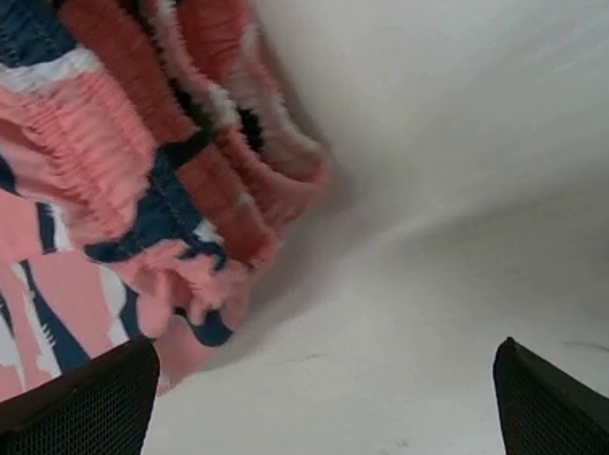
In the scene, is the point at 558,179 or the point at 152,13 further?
the point at 152,13

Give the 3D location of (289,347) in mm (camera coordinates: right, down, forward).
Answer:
(-5, 50, 259)

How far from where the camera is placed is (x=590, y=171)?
153 mm

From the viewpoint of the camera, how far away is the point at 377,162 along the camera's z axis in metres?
0.188

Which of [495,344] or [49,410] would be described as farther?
[495,344]

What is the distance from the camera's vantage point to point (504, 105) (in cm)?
15.8

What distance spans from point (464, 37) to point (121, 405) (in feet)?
0.379

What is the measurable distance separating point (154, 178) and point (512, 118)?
0.095 m

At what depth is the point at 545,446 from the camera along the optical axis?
0.106 m

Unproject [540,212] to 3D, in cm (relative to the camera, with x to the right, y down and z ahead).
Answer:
(6.4, -0.4, 16.6)

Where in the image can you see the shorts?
(109, 123)

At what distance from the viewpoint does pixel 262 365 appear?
0.907 ft

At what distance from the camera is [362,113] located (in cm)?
18.2

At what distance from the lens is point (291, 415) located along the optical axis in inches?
11.20

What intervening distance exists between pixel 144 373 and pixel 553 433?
0.283 feet

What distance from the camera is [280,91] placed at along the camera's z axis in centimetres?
19.5

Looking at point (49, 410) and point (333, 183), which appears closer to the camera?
point (49, 410)

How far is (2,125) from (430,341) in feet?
0.478
